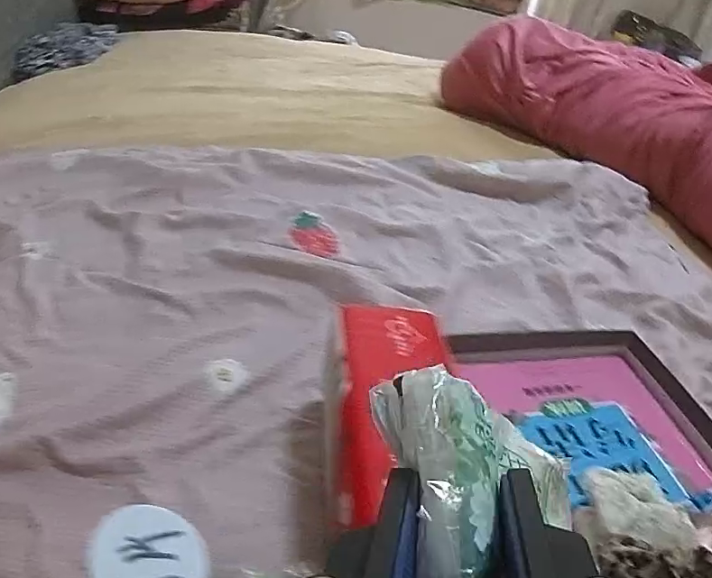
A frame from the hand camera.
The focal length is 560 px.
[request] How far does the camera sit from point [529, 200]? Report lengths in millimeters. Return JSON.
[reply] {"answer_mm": 782}
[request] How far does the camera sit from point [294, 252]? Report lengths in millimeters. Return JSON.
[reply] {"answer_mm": 549}
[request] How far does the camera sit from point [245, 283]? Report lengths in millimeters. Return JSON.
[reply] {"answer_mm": 509}
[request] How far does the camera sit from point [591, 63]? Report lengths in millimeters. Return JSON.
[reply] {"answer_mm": 1060}
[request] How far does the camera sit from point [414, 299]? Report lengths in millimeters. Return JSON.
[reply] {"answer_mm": 520}
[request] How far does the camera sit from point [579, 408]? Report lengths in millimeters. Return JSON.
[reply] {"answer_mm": 422}
